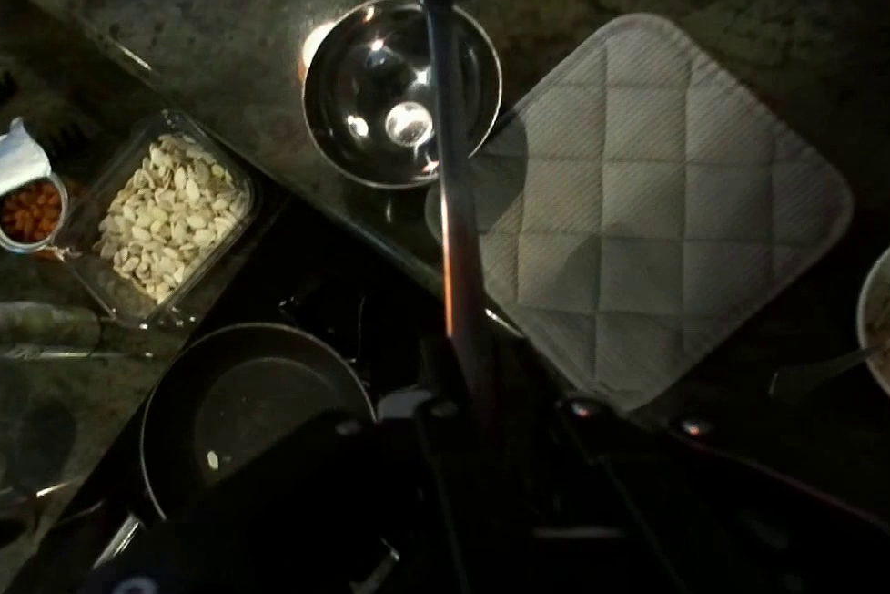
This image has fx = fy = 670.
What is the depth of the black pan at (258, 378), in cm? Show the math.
Real size ≈ 19.2 cm
Edge pixels: (141, 448), (337, 354)
Size in pixels = √((337 − 141)² + (448 − 354)²) = 217 px
Distance = focal length × real size / size in pixels = 670 × 19.2 / 217 = 59.3 cm
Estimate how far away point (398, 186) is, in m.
0.40
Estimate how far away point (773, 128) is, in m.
0.43
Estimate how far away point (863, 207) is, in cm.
42.0
